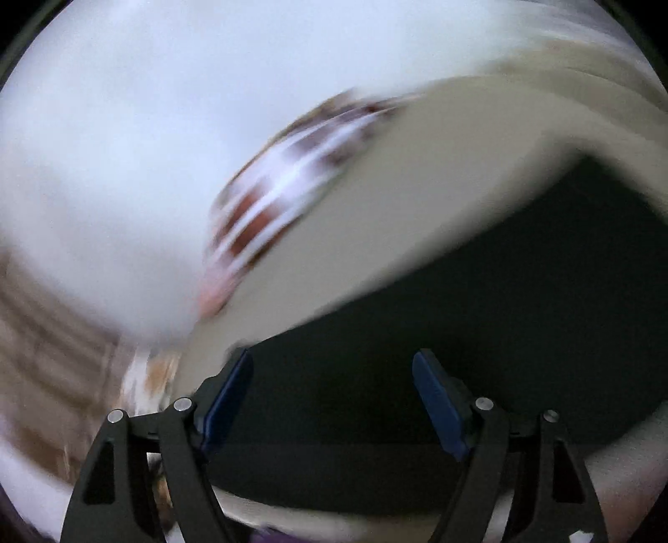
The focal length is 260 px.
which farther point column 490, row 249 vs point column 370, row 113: point column 370, row 113
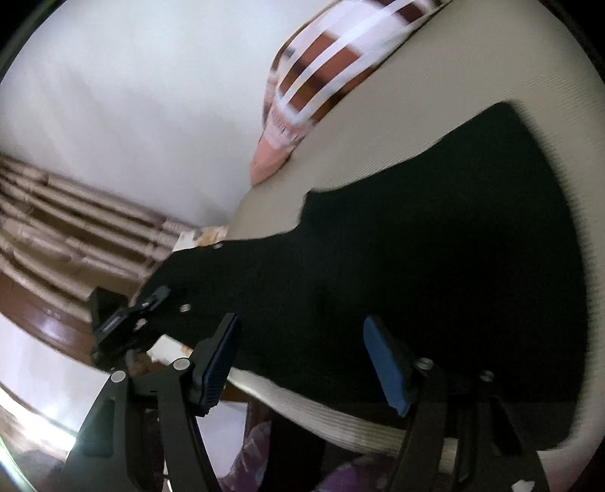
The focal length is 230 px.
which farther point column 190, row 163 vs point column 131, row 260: point column 131, row 260
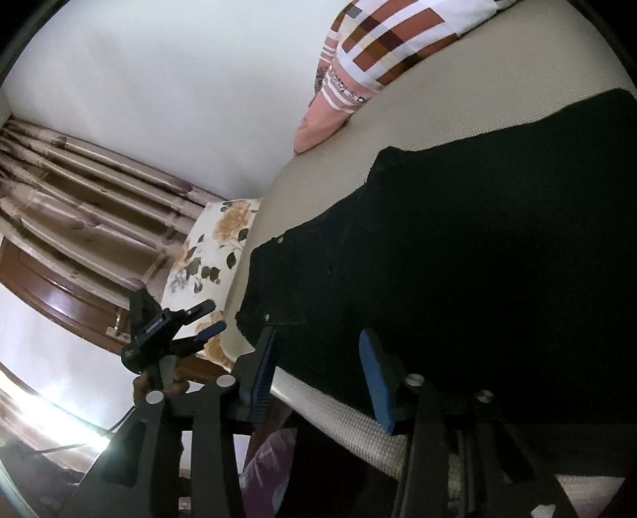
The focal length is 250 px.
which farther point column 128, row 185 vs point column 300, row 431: point column 128, row 185
